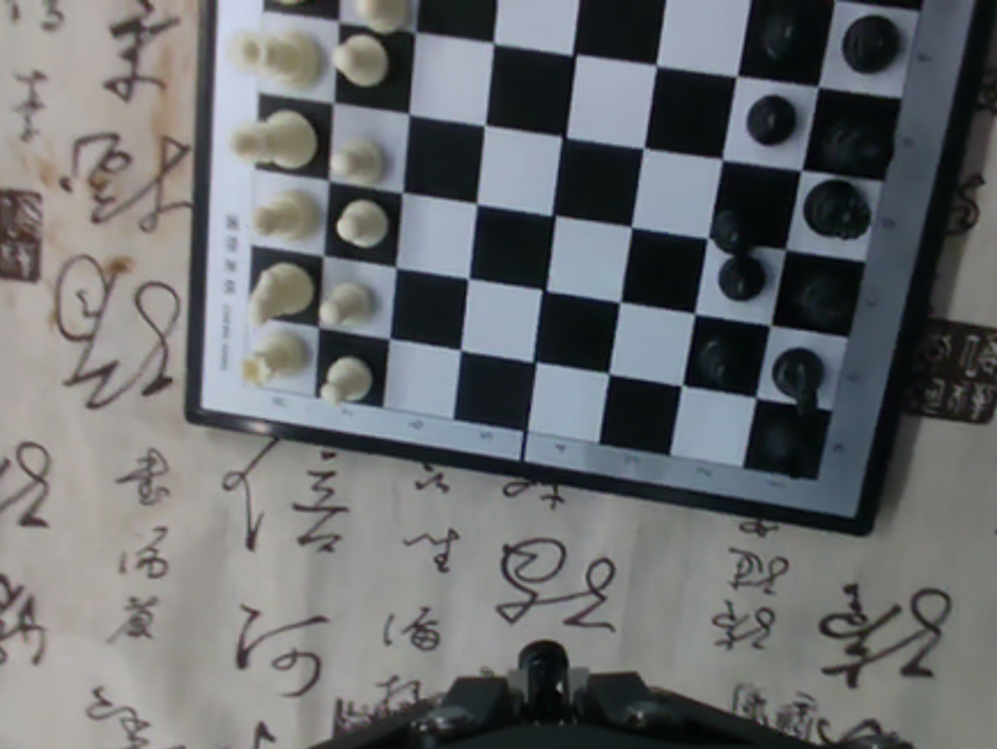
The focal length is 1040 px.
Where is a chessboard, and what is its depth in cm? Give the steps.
Location: (570, 210)
Edges: (195, 237), (934, 267)
Span in the image = sqrt((934 - 195)**2 + (267 - 237)**2) = 740 px
Physical span ~ 21.8 cm
Depth = focal length * physical span / span in the image = 1040 * 21.8 / 740 = 30.6 cm
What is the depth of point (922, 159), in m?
0.287
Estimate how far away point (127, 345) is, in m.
0.342
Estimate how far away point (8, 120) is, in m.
0.327
